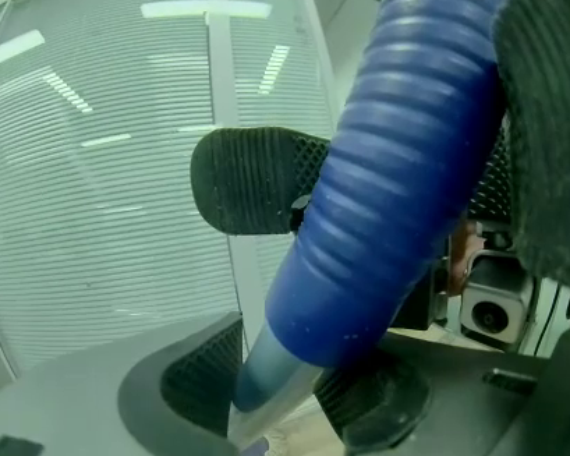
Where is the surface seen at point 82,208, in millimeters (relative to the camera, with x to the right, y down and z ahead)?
(-711, -56, 554)

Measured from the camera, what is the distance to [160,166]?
636 millimetres

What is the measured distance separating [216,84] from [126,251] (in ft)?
2.30

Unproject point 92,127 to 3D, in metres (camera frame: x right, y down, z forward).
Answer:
(-0.695, -0.355, 0.534)

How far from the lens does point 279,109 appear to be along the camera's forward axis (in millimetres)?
757

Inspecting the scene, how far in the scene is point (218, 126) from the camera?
681mm

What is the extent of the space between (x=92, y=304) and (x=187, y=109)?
81.6cm

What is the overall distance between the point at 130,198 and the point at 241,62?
683 millimetres

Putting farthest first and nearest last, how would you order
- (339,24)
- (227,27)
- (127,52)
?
(339,24), (227,27), (127,52)

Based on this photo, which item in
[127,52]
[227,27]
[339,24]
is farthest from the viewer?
[339,24]

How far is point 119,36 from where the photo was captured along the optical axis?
1.652ft

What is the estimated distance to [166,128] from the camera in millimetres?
628

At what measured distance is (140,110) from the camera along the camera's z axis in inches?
23.13

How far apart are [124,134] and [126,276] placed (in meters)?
0.51

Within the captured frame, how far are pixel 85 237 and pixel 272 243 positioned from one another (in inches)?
27.36

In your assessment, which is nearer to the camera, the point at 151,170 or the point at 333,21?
the point at 151,170

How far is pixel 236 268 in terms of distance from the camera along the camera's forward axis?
74.7 cm

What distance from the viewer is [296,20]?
2.426ft

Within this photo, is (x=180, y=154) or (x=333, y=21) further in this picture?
(x=333, y=21)

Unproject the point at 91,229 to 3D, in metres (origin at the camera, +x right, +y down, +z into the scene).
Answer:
(-0.679, 0.018, 0.572)

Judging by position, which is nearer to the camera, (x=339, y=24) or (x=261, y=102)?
(x=261, y=102)

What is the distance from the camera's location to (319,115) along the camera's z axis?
820 mm

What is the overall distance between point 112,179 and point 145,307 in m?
0.48
